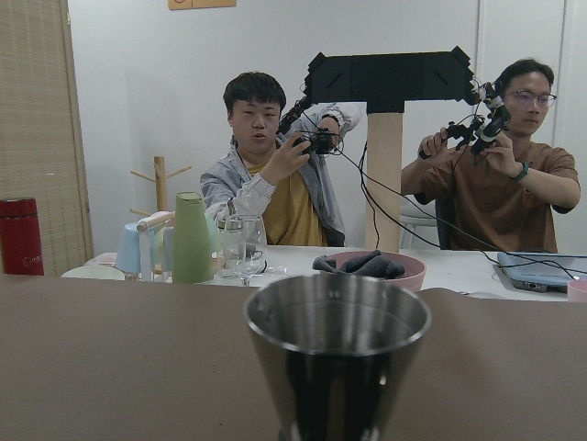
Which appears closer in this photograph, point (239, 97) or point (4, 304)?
point (4, 304)

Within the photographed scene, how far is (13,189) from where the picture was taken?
1.563 meters

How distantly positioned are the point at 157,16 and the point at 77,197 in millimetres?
1274

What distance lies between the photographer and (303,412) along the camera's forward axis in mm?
195

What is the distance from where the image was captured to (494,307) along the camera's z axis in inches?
22.02

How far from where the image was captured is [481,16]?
7.442ft

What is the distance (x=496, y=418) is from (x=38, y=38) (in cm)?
191.3

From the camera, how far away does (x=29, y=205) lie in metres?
0.765

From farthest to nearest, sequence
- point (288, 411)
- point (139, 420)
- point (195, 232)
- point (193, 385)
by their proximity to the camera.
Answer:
point (195, 232)
point (193, 385)
point (139, 420)
point (288, 411)

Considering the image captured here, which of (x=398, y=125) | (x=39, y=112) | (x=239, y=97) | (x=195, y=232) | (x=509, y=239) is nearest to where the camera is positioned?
(x=195, y=232)

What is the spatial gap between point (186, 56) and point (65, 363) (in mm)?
2400

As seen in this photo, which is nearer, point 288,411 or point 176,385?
point 288,411

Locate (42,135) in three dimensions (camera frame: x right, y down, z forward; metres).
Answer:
(-0.984, -0.342, 1.667)

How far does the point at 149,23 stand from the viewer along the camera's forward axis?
8.220 ft

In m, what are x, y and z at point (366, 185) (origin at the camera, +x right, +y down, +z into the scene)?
(0.201, -0.105, 1.182)

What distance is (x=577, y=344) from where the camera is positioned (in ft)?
1.500

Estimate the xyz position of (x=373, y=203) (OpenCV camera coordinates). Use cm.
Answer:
(22.0, -5.3, 117.6)

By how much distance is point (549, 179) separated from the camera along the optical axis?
4.280ft

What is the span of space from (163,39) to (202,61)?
0.264 metres

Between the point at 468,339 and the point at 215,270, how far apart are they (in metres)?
0.451

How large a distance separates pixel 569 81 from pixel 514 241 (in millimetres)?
1285

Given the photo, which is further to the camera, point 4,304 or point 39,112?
point 39,112

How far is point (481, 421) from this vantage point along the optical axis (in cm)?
33.4
